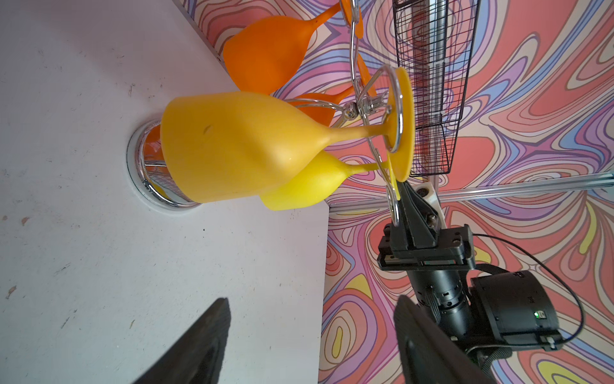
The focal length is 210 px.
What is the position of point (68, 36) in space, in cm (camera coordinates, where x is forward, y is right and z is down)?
(27.1, -30.4, -17.9)

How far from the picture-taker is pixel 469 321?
259 mm

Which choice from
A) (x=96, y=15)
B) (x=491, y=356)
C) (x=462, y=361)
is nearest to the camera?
(x=462, y=361)

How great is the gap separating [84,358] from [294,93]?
0.599 m

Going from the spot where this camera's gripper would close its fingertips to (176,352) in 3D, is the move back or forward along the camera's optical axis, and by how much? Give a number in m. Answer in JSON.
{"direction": "back", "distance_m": 0.027}

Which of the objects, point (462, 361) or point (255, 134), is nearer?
point (462, 361)

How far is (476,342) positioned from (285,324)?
1.552 feet

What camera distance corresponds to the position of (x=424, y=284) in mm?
256

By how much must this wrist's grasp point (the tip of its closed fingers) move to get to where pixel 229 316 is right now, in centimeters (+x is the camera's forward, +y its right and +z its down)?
(0.5, -3.6, 0.4)

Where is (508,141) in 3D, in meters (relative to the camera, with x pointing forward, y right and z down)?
(0.656, 0.611, -0.135)

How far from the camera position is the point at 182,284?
35.8cm

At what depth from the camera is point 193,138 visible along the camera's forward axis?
0.168 metres

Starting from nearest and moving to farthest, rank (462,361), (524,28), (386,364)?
(462,361)
(524,28)
(386,364)

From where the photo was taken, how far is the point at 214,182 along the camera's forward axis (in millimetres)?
184

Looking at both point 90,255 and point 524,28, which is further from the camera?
point 524,28

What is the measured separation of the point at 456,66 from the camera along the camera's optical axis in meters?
0.500

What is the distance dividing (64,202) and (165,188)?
107 mm

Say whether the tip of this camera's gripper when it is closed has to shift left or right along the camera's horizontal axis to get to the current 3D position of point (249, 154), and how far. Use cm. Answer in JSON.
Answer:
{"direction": "left", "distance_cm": 4.4}

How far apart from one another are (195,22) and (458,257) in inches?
24.69

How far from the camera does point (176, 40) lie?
16.04 inches

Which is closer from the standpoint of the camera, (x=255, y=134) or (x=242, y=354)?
(x=255, y=134)

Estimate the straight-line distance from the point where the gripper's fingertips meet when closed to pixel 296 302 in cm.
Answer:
63.5

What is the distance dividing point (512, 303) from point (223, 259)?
448 mm

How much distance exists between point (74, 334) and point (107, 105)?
268 millimetres

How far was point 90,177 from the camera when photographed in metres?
0.271

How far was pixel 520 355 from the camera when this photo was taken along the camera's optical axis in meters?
0.594

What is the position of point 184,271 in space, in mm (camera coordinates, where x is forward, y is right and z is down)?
(363, -211, 130)
